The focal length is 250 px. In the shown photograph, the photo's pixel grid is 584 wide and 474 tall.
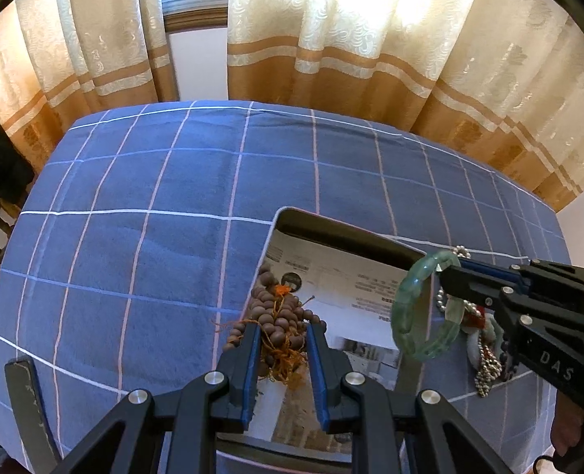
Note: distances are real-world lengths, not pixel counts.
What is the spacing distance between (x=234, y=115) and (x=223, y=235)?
0.188 m

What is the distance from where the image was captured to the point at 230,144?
0.972ft

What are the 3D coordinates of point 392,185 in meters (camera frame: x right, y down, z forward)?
(0.129, -0.069, 0.306)

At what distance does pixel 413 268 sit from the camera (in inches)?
5.42

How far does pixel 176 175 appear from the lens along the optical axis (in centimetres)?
26.6

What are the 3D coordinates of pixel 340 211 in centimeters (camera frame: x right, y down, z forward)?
(5.3, -2.9, 27.5)

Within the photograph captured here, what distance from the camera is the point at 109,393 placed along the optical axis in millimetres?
151

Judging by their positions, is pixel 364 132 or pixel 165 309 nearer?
pixel 165 309

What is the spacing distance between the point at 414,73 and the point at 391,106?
146mm

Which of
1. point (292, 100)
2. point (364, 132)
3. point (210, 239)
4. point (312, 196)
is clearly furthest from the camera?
point (292, 100)

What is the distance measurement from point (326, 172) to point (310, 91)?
41.2cm

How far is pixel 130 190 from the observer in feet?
0.822

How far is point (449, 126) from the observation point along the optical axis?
646 millimetres

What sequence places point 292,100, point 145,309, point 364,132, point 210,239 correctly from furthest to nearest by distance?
point 292,100
point 364,132
point 210,239
point 145,309

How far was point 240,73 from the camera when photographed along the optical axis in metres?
0.544

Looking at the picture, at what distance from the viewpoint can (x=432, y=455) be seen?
0.037 metres

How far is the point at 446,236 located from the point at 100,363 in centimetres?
41.6

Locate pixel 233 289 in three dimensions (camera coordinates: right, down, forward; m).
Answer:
(-0.052, 0.046, 0.218)

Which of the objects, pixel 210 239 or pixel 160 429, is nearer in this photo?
pixel 160 429

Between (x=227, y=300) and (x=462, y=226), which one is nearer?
(x=227, y=300)

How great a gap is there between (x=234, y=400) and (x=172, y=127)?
348mm

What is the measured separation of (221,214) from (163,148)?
135 mm

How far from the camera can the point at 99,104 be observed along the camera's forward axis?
0.485 metres
